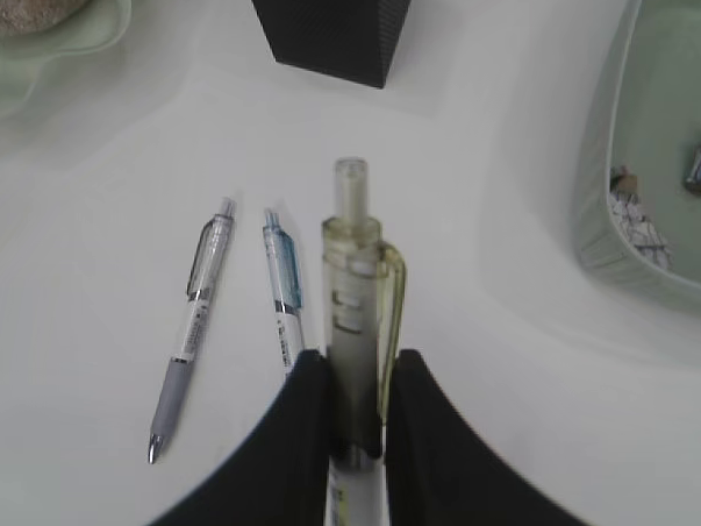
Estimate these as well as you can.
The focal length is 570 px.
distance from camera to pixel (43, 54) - 14.5 inches
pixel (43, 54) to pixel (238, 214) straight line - 6.7 inches
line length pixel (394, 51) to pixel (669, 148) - 6.6 inches
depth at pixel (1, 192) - 14.0 inches
